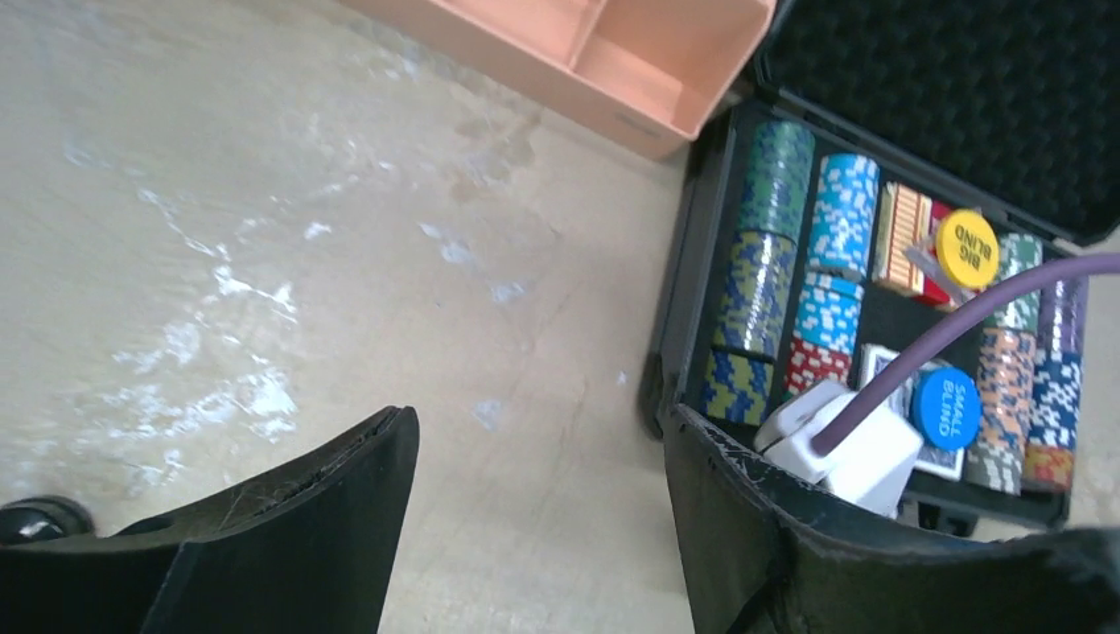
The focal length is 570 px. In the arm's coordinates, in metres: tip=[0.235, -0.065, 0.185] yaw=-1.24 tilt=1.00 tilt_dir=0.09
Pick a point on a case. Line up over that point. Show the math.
Case: pixel (958, 89)
Where the gripper would land: (440, 404)
Gap right in the image: about 0.315 m
Gap up in the image: about 0.206 m
Image right, in the arm's axes = (cos(yaw), sin(yaw)) = (cos(-1.24), sin(-1.24)) = (0.325, -0.946)
Image up, in the arm's axes = (-sin(yaw), cos(yaw)) = (0.946, 0.325)
Move = gap right * image right + gap up * image up = 0.315 * (0.325, -0.946) + 0.206 * (0.946, 0.325) = (0.297, -0.231) m
Target = tip + move = (0.235, -0.065) + (0.297, -0.231) = (0.532, -0.296) m
Length of the move = sqrt(0.297^2 + (-0.231)^2) = 0.376 m
Lined up before the move (within 0.02 m)? 0.376 >= 0.02, so no
